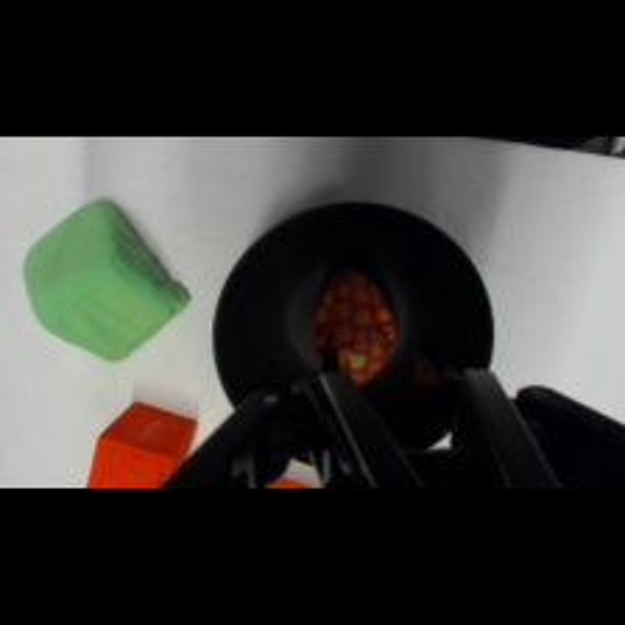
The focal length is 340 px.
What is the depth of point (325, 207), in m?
0.19
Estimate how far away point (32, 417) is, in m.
0.28
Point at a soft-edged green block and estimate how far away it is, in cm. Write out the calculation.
Position in the image: (93, 280)
Edge pixels: (51, 231), (141, 342)
Size in the image = sqrt((141 - 51)^2 + (342 - 231)^2) = 143 px
Actual size ≈ 9.9 cm
Distance from the camera = focal length * actual size / size in the image = 340 * 9.9 / 143 = 23.5 cm
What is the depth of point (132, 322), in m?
0.24
